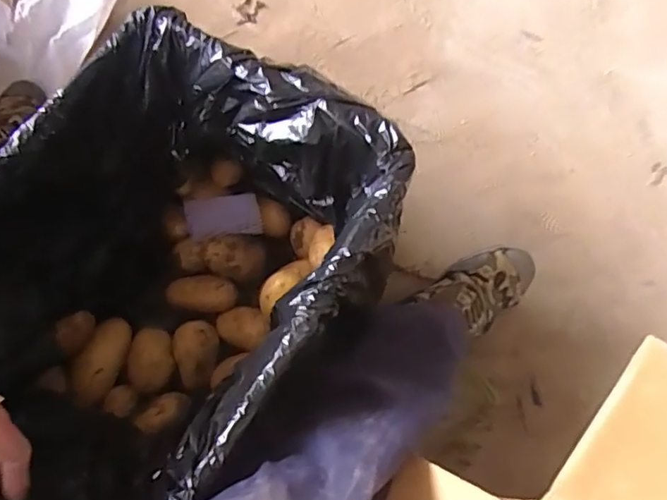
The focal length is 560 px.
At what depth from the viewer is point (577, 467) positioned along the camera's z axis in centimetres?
42.1

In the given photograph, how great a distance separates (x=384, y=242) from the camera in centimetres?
54.3

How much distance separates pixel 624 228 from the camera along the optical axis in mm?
865

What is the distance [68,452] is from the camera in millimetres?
529

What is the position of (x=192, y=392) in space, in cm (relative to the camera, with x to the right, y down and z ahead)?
(-17.6, 17.5, 68.4)

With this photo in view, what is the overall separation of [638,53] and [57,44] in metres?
0.921

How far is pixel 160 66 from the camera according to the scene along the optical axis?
60.0 centimetres

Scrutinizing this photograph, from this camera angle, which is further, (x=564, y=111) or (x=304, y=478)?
(x=564, y=111)

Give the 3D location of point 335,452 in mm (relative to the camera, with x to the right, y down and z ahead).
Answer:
(0, 166, 467)

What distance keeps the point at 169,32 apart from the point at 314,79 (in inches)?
6.45

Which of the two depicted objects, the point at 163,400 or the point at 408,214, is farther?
the point at 408,214

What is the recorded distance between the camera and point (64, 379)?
2.100ft

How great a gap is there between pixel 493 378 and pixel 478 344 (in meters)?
0.048

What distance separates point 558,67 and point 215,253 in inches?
25.19

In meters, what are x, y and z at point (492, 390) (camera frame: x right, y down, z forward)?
(0.209, 0.187, 0.775)

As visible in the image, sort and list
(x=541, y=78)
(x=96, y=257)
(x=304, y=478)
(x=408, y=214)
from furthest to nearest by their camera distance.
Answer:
(x=541, y=78), (x=408, y=214), (x=96, y=257), (x=304, y=478)

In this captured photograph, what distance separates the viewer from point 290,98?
570mm

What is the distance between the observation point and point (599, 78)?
93.9cm

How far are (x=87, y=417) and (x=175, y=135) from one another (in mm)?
331

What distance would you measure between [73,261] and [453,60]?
674mm

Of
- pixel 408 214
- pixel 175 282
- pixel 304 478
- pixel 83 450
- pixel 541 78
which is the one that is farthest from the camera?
pixel 541 78

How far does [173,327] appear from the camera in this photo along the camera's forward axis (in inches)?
28.84

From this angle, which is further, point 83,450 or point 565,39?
point 565,39
